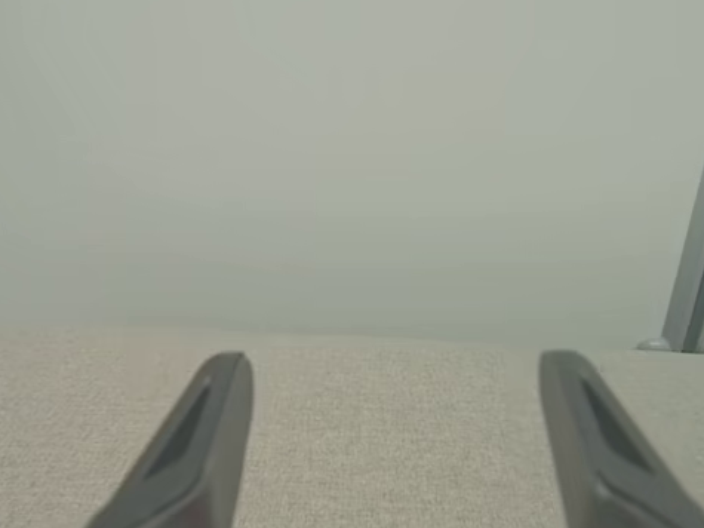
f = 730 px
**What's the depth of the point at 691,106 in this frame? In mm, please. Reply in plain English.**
697 mm, roughly.

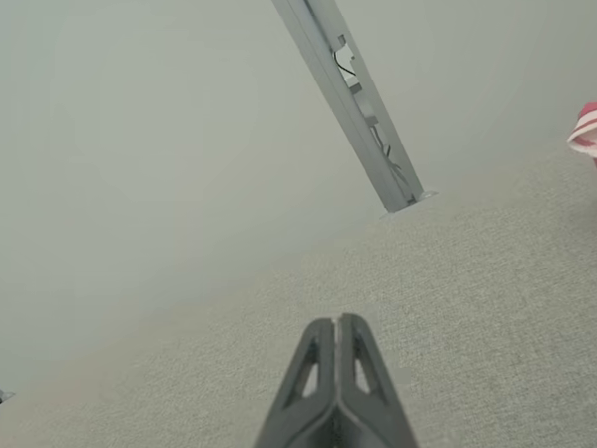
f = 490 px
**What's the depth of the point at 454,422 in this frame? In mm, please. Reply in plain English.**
234 mm, roughly.

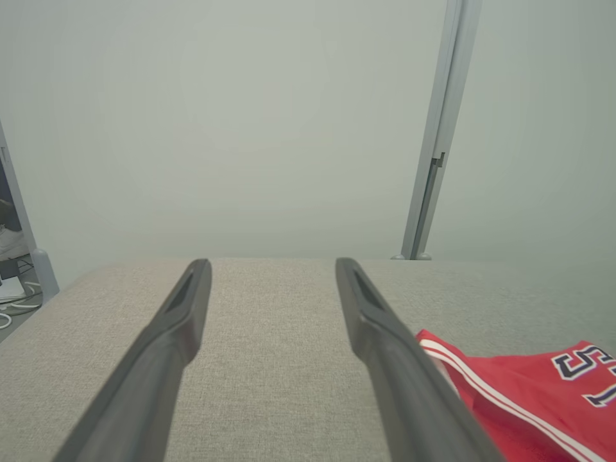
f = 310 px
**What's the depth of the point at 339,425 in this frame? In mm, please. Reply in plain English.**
239 mm, roughly.

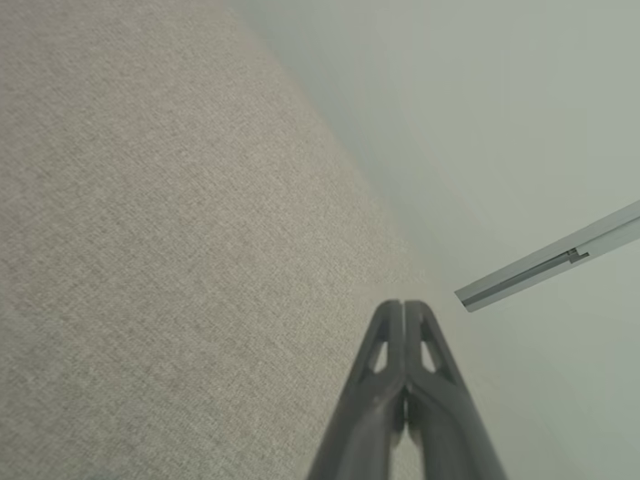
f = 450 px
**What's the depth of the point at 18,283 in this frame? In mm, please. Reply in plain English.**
172 mm, roughly.

